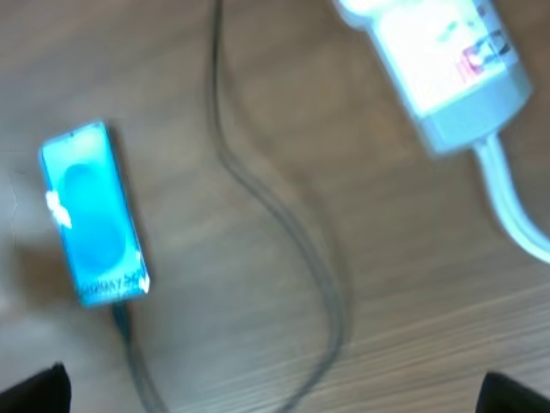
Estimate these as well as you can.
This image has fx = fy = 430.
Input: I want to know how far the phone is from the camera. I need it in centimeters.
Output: Roughly 35.6 centimeters.
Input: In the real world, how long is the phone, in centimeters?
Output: Roughly 14.5 centimeters.
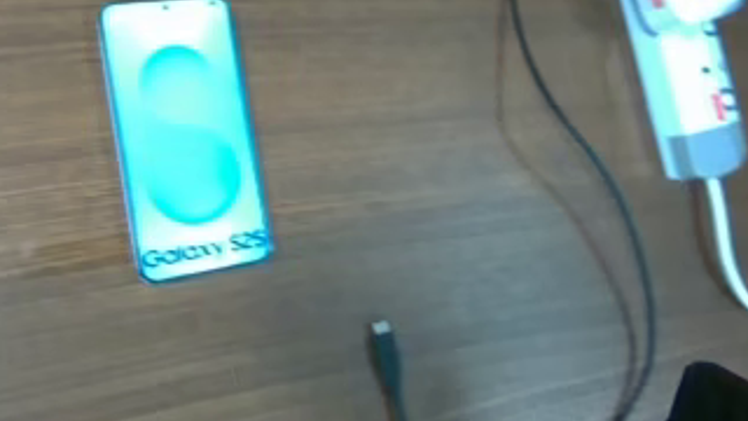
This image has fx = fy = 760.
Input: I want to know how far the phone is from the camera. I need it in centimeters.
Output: Roughly 39.9 centimeters.
